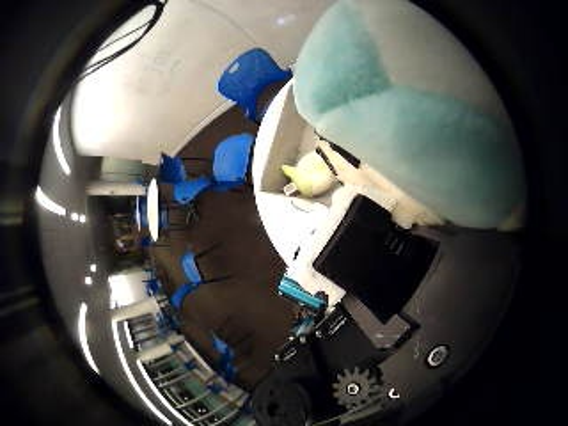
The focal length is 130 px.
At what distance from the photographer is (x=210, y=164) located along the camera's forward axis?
77.79 inches

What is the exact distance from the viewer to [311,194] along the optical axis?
0.355m

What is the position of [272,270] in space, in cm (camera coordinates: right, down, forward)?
(-9.9, 71.1, 146.6)

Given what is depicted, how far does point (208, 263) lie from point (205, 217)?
2.641ft

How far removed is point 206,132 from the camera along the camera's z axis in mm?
2121

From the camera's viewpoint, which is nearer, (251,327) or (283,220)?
(283,220)

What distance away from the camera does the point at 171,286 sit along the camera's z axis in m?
3.242

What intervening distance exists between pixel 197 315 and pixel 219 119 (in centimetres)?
444.8

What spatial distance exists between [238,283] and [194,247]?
1237 millimetres

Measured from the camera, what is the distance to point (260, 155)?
0.520 m

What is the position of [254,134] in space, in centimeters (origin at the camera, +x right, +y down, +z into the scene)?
(-33.9, -97.6, 156.7)

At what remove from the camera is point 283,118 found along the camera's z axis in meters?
0.313

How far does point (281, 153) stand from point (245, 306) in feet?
7.020

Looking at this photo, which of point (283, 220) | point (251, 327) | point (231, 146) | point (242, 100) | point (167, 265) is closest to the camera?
point (283, 220)

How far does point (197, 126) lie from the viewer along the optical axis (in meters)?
2.145

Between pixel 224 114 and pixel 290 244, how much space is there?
97.61 inches

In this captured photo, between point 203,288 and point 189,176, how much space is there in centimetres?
222.9

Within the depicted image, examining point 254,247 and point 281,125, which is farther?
point 254,247

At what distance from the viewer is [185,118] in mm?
1825

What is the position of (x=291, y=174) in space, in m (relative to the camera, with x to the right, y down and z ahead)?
(0.030, -0.095, 0.359)

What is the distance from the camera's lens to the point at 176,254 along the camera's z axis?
2.743 metres

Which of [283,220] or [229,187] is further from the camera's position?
[229,187]

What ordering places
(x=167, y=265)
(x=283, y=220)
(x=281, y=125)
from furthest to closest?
(x=167, y=265) > (x=283, y=220) > (x=281, y=125)
